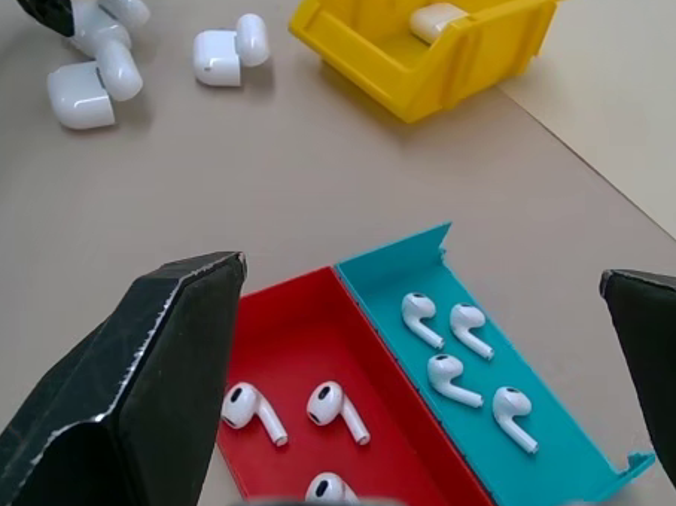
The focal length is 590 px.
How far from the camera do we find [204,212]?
32.3cm

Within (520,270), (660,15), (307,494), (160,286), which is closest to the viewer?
(160,286)

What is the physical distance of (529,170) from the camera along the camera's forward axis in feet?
1.243

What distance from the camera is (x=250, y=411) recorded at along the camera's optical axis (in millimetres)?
242

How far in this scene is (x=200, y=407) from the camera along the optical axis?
0.080 meters

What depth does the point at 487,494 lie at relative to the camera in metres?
0.212

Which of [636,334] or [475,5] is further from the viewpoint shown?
[475,5]

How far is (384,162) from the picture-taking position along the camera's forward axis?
0.366m

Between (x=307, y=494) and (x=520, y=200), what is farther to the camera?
(x=520, y=200)

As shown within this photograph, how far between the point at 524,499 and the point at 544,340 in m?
0.084

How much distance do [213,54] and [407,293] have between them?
21.2 cm

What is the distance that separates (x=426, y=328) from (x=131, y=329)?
22.6 cm

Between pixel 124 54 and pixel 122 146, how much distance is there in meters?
0.058

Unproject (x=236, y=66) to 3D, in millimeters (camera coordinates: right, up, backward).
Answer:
(-66, 123, -388)

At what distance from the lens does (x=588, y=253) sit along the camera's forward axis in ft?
1.101

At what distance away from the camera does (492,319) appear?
297 mm

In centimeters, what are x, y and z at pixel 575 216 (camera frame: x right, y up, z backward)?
(14.8, 2.3, -35.6)

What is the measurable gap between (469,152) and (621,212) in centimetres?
10.5

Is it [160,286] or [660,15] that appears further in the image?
[660,15]

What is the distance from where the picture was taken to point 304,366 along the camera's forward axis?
10.47 inches

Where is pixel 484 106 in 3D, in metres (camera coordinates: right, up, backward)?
(0.108, 0.108, -0.422)

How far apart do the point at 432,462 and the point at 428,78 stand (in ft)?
0.747

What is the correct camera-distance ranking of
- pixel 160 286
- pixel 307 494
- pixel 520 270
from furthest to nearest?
pixel 520 270 → pixel 307 494 → pixel 160 286
